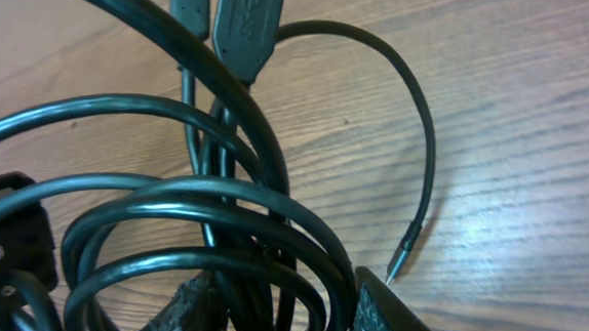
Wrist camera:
* **sensor-to-pixel 480,59 distance:** 22.7 centimetres
* **estimated depth of pixel 114,141:** 41.0 centimetres
* **depth of pixel 13,261:** 16.8 centimetres
* **pixel 116,90 z-depth:** 44.3 centimetres
* **depth reading for pixel 571,246:** 17.6 centimetres
* **distance pixel 480,59 to pixel 13,261:** 30.3 centimetres
